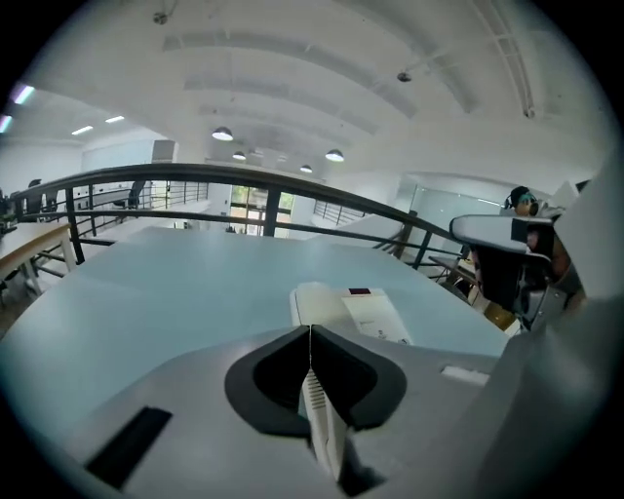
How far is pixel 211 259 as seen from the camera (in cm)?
34.7

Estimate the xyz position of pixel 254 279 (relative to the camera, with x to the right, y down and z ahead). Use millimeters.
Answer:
(-130, 68, 316)

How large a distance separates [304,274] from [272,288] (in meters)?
0.11

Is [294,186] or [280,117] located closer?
[294,186]

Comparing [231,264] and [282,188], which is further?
[282,188]

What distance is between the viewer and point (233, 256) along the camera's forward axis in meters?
0.39

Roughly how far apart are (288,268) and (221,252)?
0.680 feet

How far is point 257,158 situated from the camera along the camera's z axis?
5.51 metres

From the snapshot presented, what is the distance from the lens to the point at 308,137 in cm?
461.1

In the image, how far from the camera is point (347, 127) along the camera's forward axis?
11.898 ft

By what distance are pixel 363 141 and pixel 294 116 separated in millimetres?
2350

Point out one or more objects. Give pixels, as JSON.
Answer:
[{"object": "white arched ceiling", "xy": [321, 78]}]

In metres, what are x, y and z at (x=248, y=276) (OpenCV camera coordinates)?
(-0.148, 0.063, 0.319)

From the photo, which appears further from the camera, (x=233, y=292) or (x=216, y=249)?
(x=216, y=249)

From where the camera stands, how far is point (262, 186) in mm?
619

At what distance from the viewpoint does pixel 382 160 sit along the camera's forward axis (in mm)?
3794

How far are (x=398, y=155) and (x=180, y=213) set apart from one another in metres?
4.72

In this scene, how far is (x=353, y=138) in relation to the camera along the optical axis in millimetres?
4130
